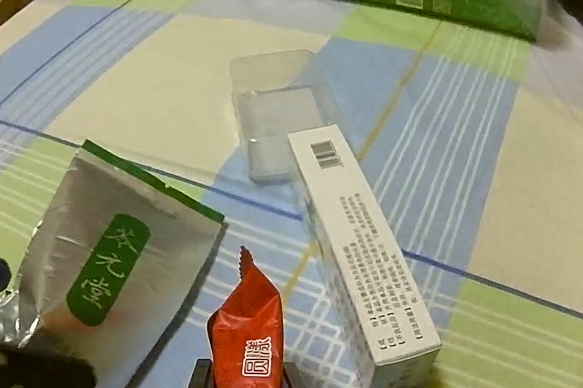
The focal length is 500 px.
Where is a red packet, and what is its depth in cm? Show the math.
Position in the image: (244, 327)
Edge pixels: (209, 338), (282, 338)
Size in pixels = 282 - 209 = 73 px
True size ≈ 2.0 cm
Distance from the camera = focal length × true size / size in pixels = 500 × 2.0 / 73 = 13.7 cm
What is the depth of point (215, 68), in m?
0.342
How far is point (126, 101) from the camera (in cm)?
33.3
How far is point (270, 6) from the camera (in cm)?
38.8
